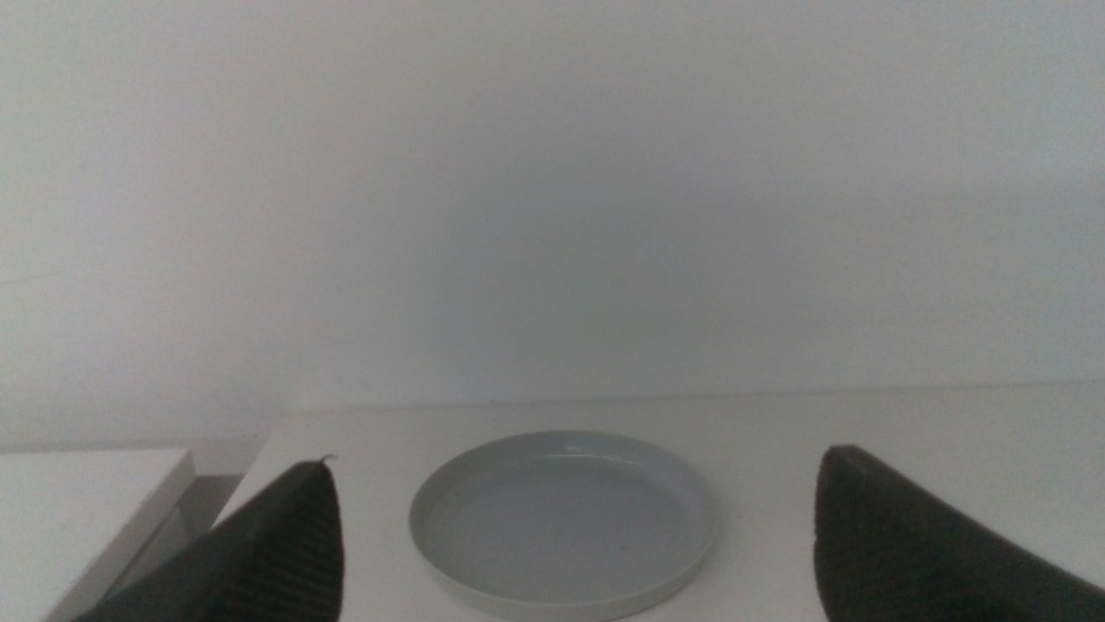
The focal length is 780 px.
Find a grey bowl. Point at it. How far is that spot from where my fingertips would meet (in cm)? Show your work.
Where the fingertips would meet: at (585, 503), depth ≈ 11.9 cm
Grey bowl: at (561, 522), depth ≈ 48.1 cm
Forward = object depth - fingertip depth = 48.1 - 11.9 = 36.2 cm
Right of the fingertips ≈ -0.3 cm
Down from the fingertips ≈ 9.9 cm
Straight-line distance = sqrt(forward^2 + right^2 + down^2) = sqrt(36.2^2 + (-0.3)^2 + 9.9^2) = 37.5 cm
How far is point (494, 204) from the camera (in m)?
0.60
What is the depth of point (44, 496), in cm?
52.6
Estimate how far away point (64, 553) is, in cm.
46.1
